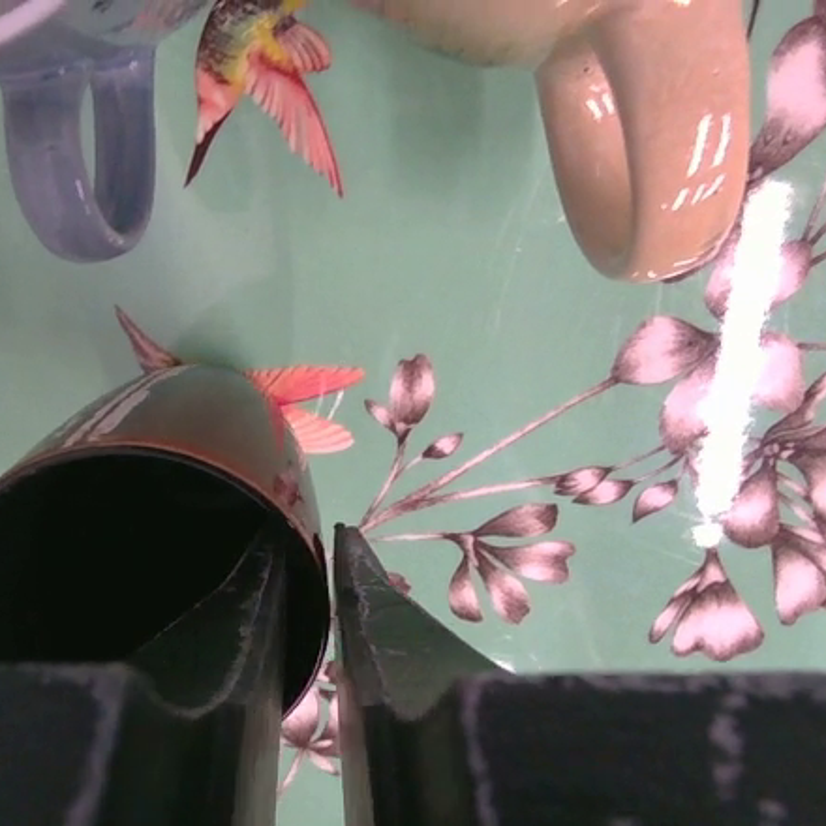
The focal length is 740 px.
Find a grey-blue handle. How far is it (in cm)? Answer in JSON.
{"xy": [91, 220], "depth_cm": 12.5}
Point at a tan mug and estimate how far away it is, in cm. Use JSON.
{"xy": [641, 79], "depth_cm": 10.0}
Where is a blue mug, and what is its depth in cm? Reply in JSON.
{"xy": [53, 51], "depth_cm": 10.7}
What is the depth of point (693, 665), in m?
0.223
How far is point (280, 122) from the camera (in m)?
0.176
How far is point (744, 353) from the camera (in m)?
0.186
